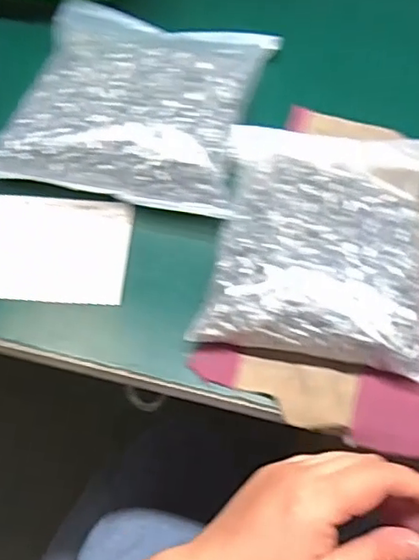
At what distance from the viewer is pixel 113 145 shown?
1.344 feet

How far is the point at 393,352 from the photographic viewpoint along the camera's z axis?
1.165 ft

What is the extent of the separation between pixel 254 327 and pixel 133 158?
150mm

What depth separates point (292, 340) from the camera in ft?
1.181

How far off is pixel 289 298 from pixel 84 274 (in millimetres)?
147

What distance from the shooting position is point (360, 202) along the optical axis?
1.296ft

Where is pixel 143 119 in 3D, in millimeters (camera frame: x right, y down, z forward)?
(-47, -114, 416)

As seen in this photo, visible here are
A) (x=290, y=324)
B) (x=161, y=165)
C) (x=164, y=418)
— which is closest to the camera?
(x=290, y=324)

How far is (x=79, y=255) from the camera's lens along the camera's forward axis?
41.3 centimetres

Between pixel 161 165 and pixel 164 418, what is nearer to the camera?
pixel 161 165

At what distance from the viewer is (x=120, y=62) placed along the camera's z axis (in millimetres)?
449

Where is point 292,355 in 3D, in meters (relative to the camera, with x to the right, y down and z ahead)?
(0.053, 0.048, 0.369)

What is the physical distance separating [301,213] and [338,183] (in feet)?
0.126

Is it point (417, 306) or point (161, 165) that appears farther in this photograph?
point (161, 165)

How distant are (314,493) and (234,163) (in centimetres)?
24.9

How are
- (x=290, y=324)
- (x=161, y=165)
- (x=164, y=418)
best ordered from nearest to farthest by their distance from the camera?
(x=290, y=324) → (x=161, y=165) → (x=164, y=418)

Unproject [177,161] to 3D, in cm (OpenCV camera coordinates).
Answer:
(-2.3, -8.3, 41.0)

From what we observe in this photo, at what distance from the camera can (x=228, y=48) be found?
49.7cm

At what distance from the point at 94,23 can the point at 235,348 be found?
1.088ft

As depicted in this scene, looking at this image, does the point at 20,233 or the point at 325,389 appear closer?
the point at 325,389

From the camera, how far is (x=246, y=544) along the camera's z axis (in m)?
0.283

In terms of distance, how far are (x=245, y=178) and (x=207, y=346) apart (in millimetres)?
131

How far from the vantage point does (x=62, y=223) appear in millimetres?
423
